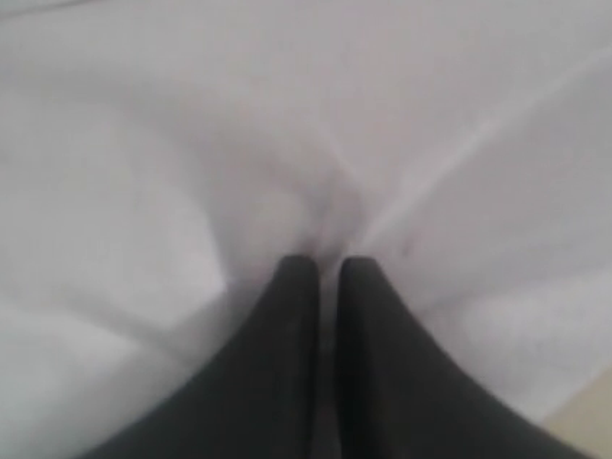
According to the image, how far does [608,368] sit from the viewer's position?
13.4cm

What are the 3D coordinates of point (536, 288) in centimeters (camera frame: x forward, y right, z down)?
(13.5, 4.3, 1.1)

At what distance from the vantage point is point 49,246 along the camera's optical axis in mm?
125

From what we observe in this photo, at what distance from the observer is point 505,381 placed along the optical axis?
0.132 meters

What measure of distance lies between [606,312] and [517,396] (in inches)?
0.93

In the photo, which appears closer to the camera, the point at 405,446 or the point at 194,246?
the point at 405,446

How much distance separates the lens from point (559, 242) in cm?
13.6

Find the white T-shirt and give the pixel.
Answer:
[457,62]

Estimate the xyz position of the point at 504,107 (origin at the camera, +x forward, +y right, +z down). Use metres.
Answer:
(0.141, 0.040, -0.024)

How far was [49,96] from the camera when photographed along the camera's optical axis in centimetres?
12.7

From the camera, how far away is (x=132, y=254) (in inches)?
4.98

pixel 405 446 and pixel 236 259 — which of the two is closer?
pixel 405 446

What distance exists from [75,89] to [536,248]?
0.295ft

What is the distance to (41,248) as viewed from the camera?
125 millimetres

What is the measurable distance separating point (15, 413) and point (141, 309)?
0.024 m

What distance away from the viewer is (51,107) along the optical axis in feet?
0.418

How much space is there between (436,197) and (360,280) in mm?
31
